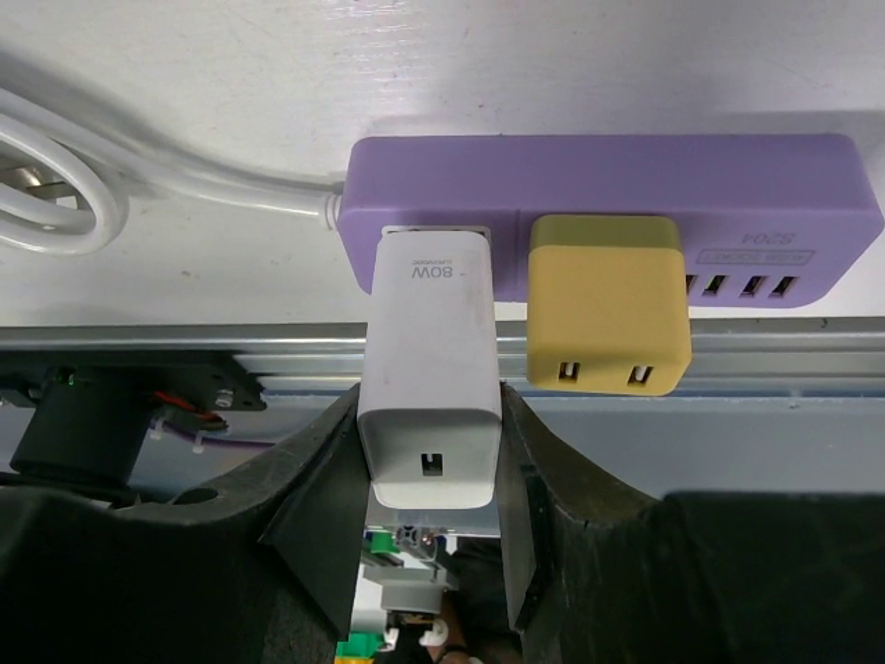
Of the white plug @ x=429, y=421 and the purple power strip, the one in front from the camera's view is the white plug.
The camera is separated from the yellow plug @ x=610, y=332 by 13.3 centimetres.
The longest measurement of the white plug @ x=429, y=421 is around 7.2 centimetres.
To grasp the white plug @ x=429, y=421, the gripper must open about 2.9 centimetres.
The yellow plug @ x=610, y=332 is roughly 3.9 centimetres across.
